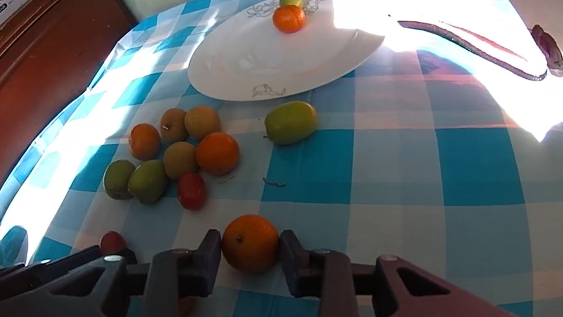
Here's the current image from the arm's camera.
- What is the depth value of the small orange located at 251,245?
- Approx. 5.3 in.
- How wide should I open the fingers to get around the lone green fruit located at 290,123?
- Approx. 1.4 in.
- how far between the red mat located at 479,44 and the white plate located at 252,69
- Approx. 8.5 in.
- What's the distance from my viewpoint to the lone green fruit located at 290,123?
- Approx. 7.9 in.
